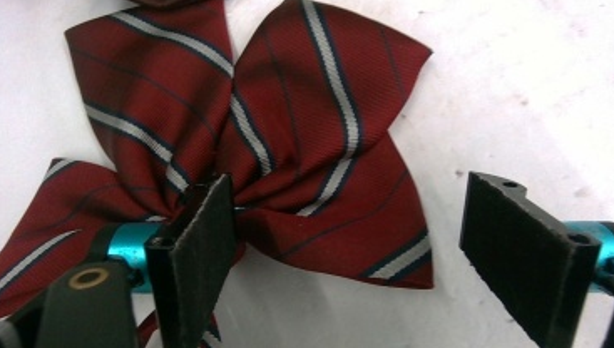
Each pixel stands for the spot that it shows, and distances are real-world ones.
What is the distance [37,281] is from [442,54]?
14.7cm

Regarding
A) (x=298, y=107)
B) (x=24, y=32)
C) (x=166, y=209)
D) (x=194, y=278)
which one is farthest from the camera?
(x=24, y=32)

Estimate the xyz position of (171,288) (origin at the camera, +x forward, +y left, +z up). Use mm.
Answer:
(62, 23, -20)

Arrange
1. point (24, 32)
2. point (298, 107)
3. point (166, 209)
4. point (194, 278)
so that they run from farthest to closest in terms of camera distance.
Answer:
point (24, 32) → point (298, 107) → point (166, 209) → point (194, 278)

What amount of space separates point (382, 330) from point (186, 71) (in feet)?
0.358

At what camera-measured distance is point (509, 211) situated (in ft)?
0.243

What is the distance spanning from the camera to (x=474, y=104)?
12.8cm

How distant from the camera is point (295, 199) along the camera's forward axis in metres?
0.118

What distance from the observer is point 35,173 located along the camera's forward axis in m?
0.135

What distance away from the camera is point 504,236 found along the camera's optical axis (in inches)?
2.99

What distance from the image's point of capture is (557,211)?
0.376 ft

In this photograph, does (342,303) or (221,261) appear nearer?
(221,261)

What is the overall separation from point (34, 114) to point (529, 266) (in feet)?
0.561

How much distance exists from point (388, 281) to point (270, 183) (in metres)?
0.048

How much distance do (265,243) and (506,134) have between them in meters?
0.089

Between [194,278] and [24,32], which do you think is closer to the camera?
[194,278]

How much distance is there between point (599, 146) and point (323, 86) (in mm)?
95

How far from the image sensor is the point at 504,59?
132 mm

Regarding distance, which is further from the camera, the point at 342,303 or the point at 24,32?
the point at 24,32

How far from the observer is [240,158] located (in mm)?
121

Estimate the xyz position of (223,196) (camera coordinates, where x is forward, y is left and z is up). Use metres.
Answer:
(0.088, 0.020, -0.005)

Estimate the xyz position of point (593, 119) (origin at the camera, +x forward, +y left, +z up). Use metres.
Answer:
(0.123, -0.098, 0.019)

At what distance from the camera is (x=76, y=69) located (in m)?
0.141
